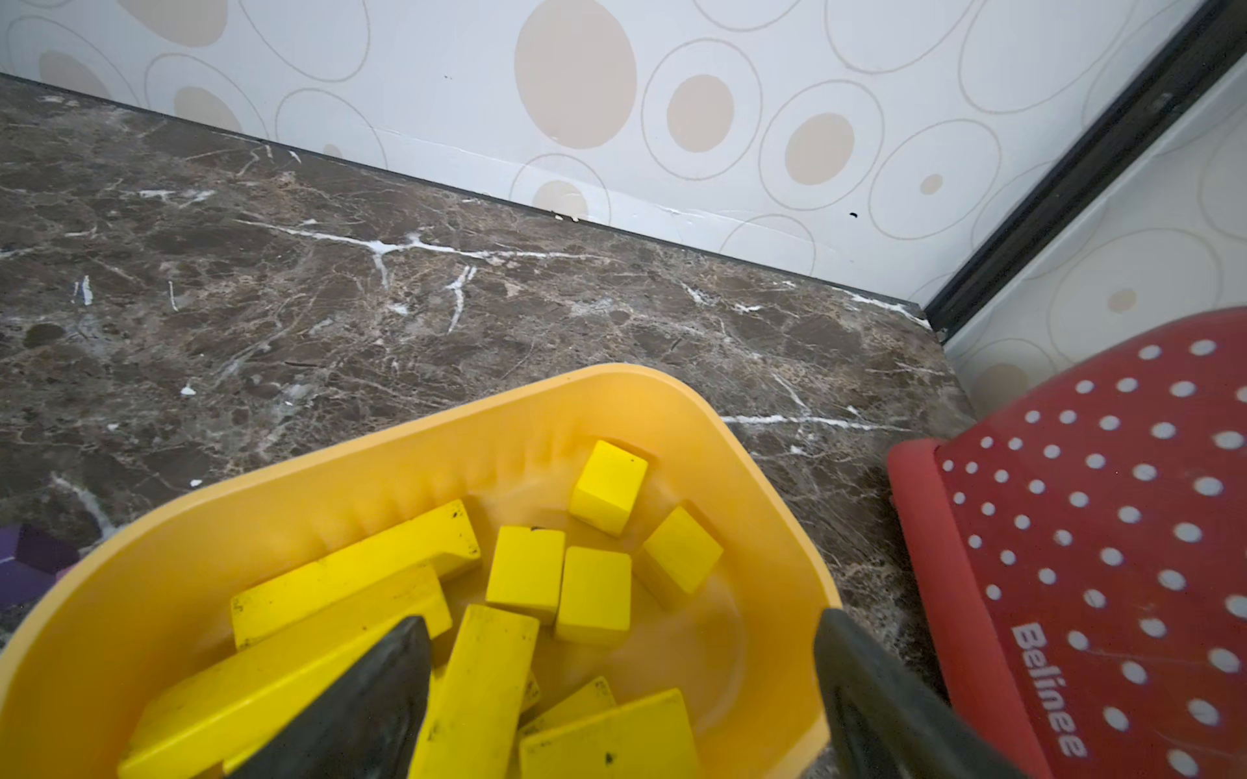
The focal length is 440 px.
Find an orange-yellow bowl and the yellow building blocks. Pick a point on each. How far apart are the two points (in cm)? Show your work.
Orange-yellow bowl: pixel (404, 439), depth ≈ 18.1 cm
Yellow building blocks: pixel (527, 573), depth ≈ 18.8 cm
Gap across the image ≈ 7.4 cm
Depth gap = 18.8 - 18.1 = 0.7 cm
Straight-line distance = sqrt(gap across the image^2 + depth gap^2) = sqrt(7.4^2 + 0.7^2) = 7.4 cm
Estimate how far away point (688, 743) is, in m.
0.156
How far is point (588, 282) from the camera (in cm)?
36.4
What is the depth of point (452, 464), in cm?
20.6
